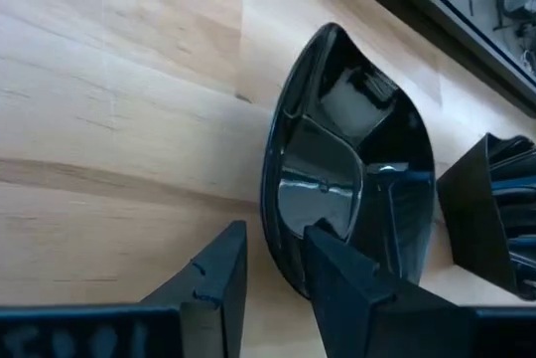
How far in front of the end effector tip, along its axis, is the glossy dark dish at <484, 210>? 5.4 centimeters
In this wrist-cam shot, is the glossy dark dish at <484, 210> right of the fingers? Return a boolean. true
